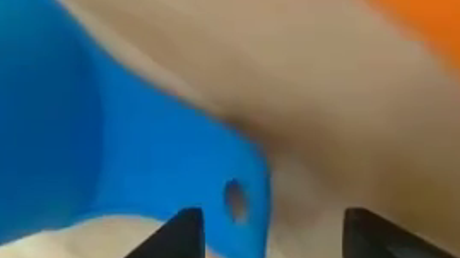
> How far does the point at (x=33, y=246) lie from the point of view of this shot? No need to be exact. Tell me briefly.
18 centimeters from the camera.
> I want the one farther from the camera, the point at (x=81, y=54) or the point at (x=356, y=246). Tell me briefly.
The more distant is the point at (x=81, y=54).
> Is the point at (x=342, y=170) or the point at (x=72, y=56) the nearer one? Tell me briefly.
the point at (x=342, y=170)
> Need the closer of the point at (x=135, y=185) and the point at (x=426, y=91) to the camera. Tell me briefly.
That would be the point at (x=426, y=91).
